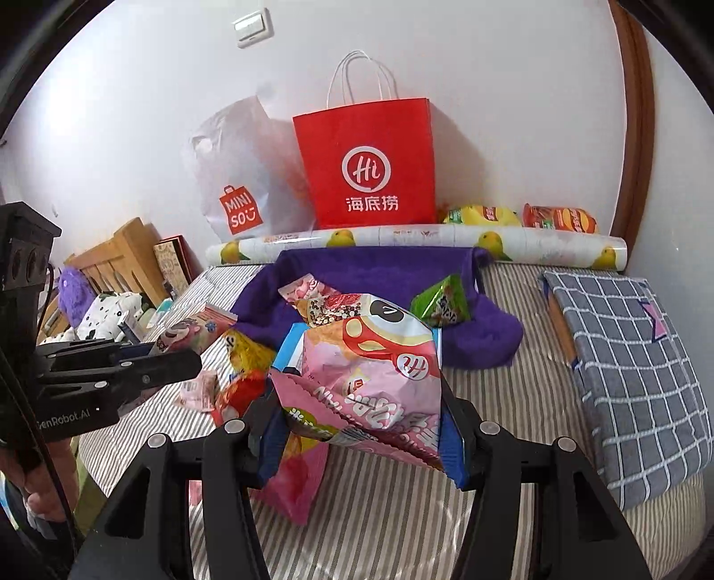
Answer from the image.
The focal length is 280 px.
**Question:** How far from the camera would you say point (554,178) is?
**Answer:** 43.0 cm or so.

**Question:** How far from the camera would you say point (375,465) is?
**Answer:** 21.3 cm or so.

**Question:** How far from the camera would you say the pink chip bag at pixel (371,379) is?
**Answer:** 8.7 cm or so.

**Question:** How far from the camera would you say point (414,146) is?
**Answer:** 38.0 cm or so.

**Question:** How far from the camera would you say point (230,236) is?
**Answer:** 53.0 cm or so.

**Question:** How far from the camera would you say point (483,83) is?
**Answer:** 34.9 cm or so.

